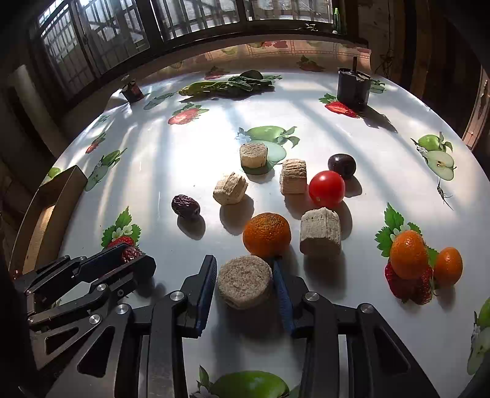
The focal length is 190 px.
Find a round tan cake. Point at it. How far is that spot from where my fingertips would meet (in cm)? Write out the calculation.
Where the fingertips would meet: pixel (243, 263), depth ≈ 12.9 cm
Round tan cake: pixel (245, 278), depth ≈ 9.6 cm
Forward = object depth - fingertip depth = 9.6 - 12.9 = -3.3 cm
Right of the fingertips ≈ 0.1 cm
Down from the fingertips ≈ -0.1 cm
Total distance = sqrt(forward^2 + right^2 + down^2) = sqrt((-3.3)^2 + 0.1^2 + (-0.1)^2) = 3.3 cm
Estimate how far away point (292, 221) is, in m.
0.14
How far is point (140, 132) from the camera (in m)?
0.28
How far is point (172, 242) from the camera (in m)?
0.15
